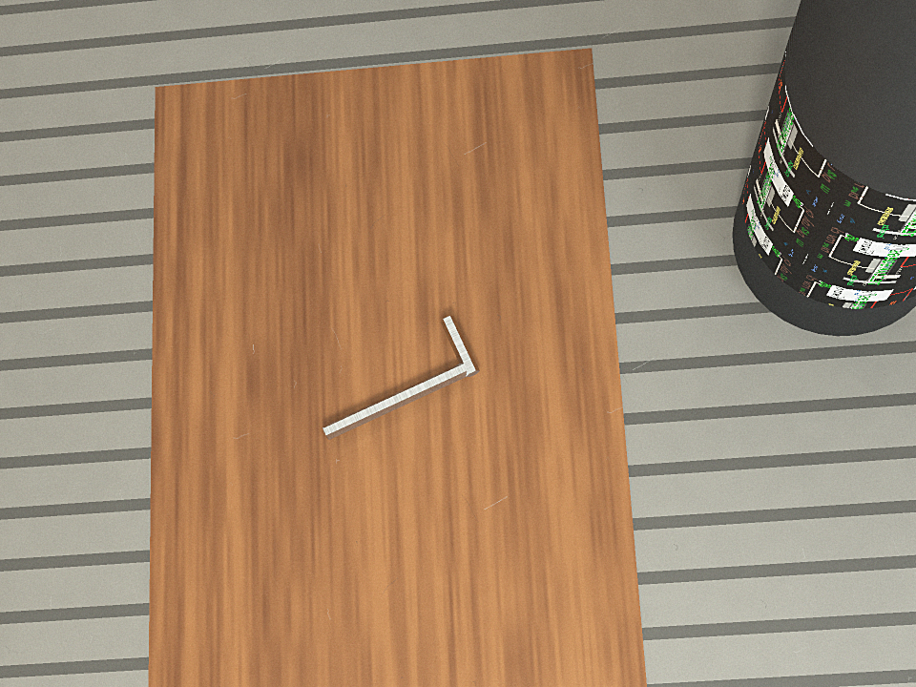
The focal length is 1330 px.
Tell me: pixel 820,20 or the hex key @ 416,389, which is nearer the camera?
Pixel 820,20.

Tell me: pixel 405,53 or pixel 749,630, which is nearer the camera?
Pixel 749,630.

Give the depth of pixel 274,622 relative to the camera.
54.9 centimeters.

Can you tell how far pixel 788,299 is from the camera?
53.9 centimeters.

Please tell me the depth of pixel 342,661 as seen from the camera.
54.3 centimeters.

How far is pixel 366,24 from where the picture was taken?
61.9 centimeters.

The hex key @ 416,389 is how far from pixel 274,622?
11.3 centimeters.

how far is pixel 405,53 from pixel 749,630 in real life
29.6 centimeters.

